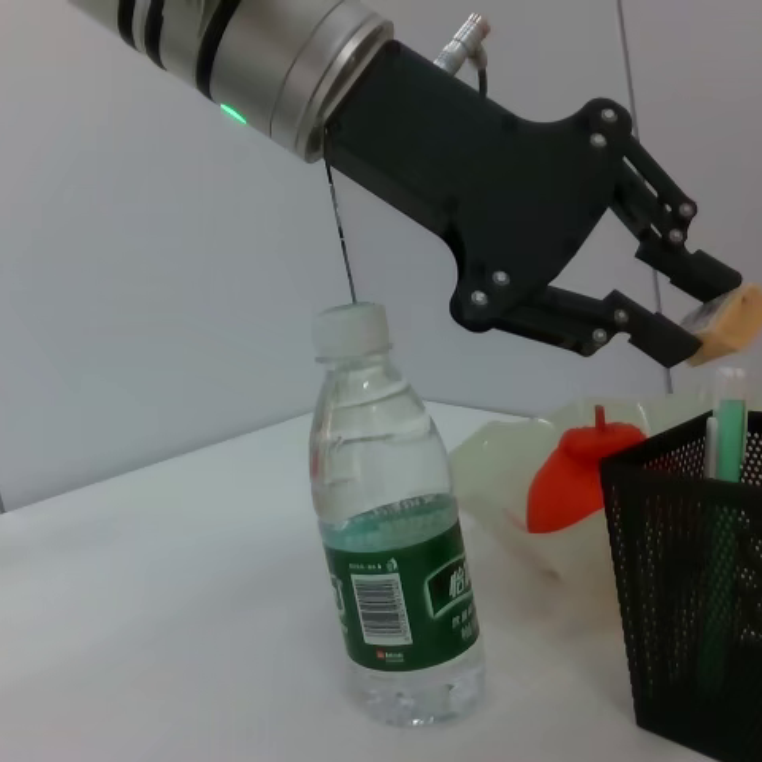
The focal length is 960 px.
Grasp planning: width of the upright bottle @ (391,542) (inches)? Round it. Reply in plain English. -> Width-wise, the upright bottle @ (391,542) comes in at 2 inches.
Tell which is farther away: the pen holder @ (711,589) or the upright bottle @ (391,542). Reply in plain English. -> Between the upright bottle @ (391,542) and the pen holder @ (711,589), the one that lies farther from the camera is the upright bottle.
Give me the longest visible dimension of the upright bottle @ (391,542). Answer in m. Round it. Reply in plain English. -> The object referred to as the upright bottle @ (391,542) is roughly 0.18 metres long.
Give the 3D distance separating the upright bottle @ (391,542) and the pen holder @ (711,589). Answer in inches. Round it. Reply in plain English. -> A straight line from the upright bottle @ (391,542) to the pen holder @ (711,589) would be 5 inches long.
